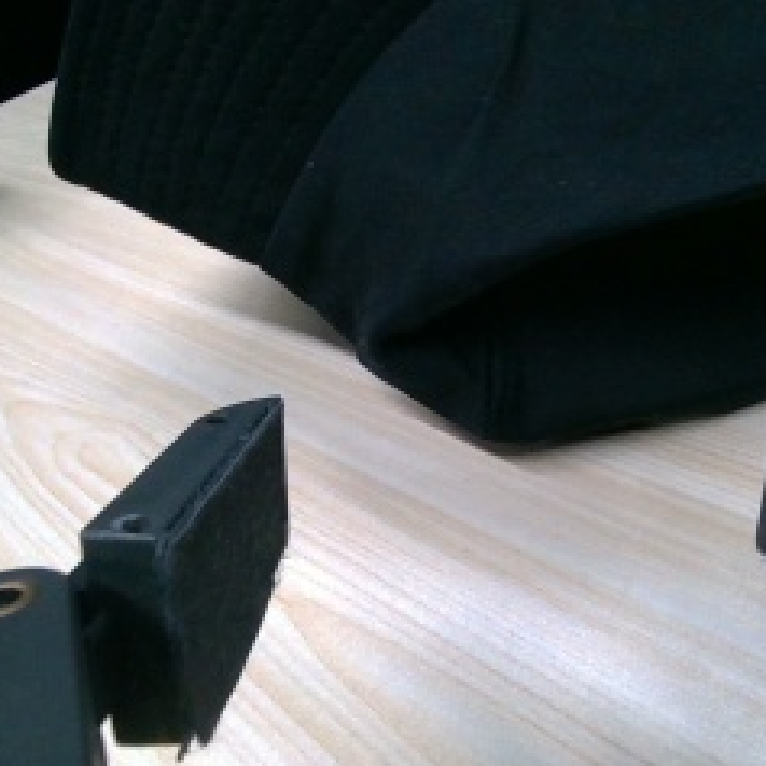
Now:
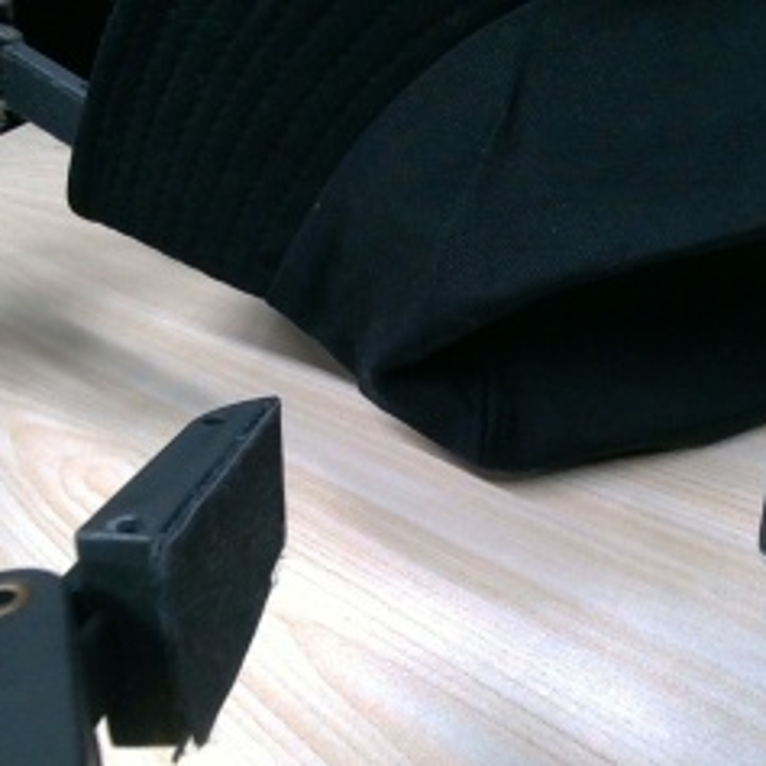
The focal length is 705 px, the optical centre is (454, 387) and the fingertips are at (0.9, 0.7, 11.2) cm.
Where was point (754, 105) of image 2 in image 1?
out of view
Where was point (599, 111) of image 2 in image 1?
[611, 53]
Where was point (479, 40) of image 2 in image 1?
out of view
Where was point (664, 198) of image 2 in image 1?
[681, 147]
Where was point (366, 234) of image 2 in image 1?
[362, 193]
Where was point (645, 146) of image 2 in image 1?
[661, 90]
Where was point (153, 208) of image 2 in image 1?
[139, 169]
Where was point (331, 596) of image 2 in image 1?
[331, 575]
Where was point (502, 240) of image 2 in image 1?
[506, 196]
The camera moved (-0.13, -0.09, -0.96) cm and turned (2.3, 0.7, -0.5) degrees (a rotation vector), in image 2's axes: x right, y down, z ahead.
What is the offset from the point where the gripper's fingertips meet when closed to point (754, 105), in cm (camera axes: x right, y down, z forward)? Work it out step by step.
Same point in image 1: out of view, so can't triangulate
Depth by eye: about 14.5 cm
Right of the camera = (x - centre x) * depth / focal length = (754 - 454) * 14.5 / 705 = 6.2 cm
Down from the camera = (y - centre y) * depth / focal length = (105 - 387) * 14.5 / 705 = -5.8 cm
From the fingertips = (right, down, depth) - fingertips = (6.2, -5.8, 14.5) - (0.9, 0.7, 11.2) = (5.3, -6.5, 3.3) cm
Between the fingers? no
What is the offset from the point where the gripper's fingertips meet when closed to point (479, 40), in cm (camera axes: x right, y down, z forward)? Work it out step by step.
Same point in image 1: out of view, so can't triangulate
Depth by eye: about 15.3 cm
Right of the camera = (x - centre x) * depth / focal length = (479 - 454) * 15.3 / 705 = 0.5 cm
Down from the camera = (y - centre y) * depth / focal length = (40 - 387) * 15.3 / 705 = -7.5 cm
From the fingertips = (right, down, depth) - fingertips = (0.5, -7.5, 15.3) - (0.9, 0.7, 11.2) = (-0.4, -8.2, 4.1) cm
Between the fingers? no
